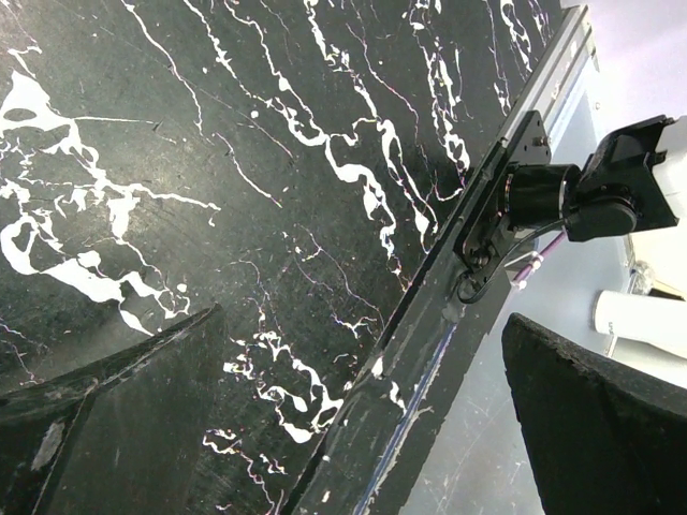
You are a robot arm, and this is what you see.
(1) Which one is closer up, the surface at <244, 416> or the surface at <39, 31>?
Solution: The surface at <39, 31>.
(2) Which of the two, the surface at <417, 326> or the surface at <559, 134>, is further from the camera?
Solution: The surface at <559, 134>.
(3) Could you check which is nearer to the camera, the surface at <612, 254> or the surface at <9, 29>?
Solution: The surface at <9, 29>.
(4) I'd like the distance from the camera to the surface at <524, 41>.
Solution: 45.6 centimeters.
